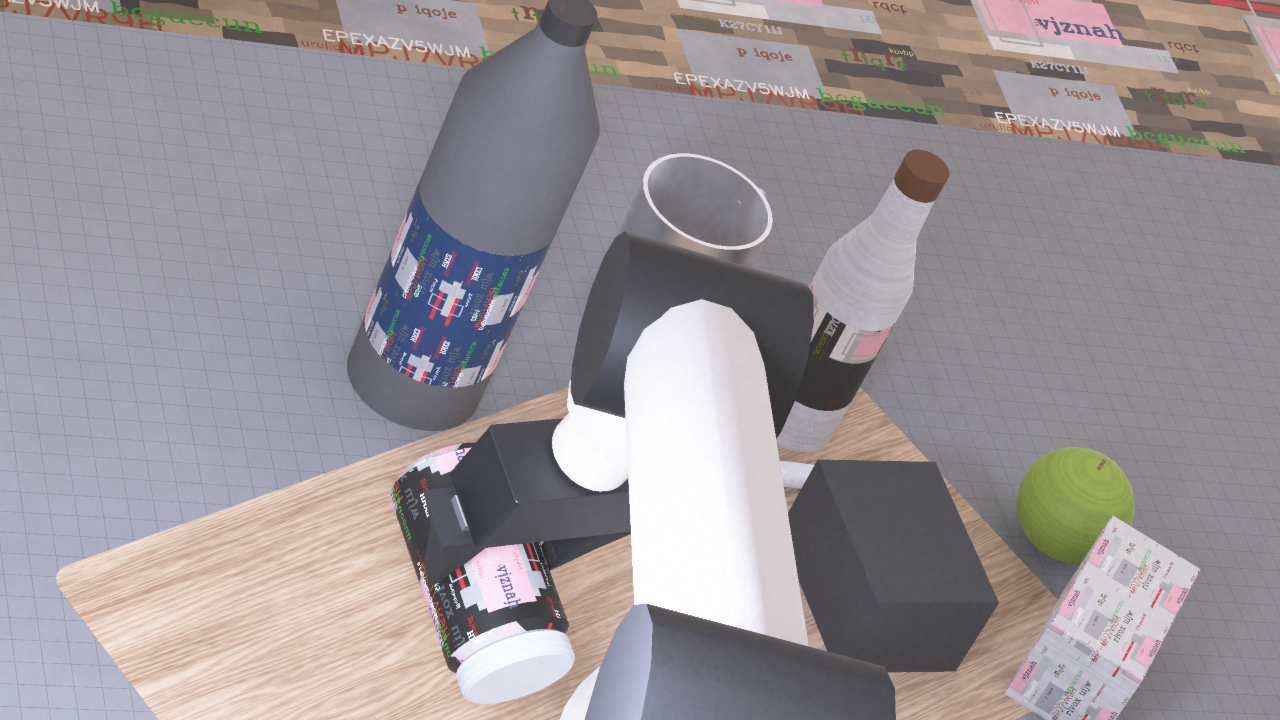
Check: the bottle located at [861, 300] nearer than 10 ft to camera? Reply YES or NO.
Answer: YES
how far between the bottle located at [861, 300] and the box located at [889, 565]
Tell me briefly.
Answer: Around 0.6 ft.
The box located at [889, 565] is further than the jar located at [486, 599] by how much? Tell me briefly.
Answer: By about 0.9 ft.
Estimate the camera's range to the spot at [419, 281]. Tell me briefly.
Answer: 6.5 ft from the camera.
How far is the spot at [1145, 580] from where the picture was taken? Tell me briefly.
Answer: 6.9 ft.
